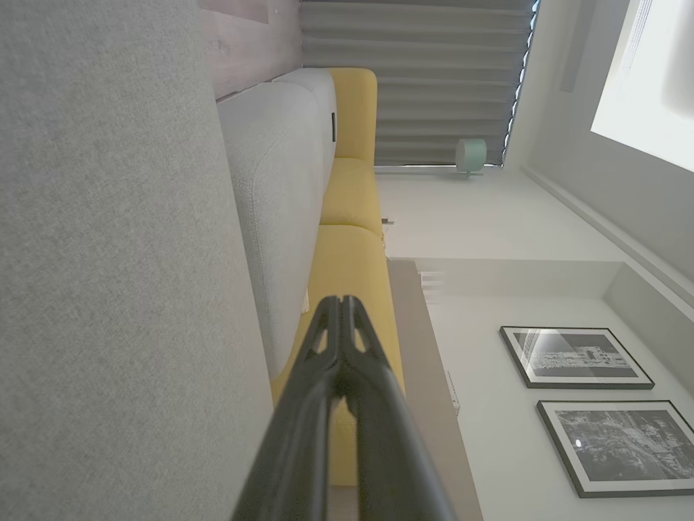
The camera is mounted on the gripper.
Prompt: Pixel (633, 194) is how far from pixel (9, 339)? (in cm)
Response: 313.6 cm

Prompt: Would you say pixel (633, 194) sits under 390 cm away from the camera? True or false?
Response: true

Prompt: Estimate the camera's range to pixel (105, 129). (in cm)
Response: 17.3 cm

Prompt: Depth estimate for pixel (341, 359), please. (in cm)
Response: 7.9 cm

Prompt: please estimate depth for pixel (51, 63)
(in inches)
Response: 5.6 in

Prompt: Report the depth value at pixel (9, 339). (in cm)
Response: 12.3 cm

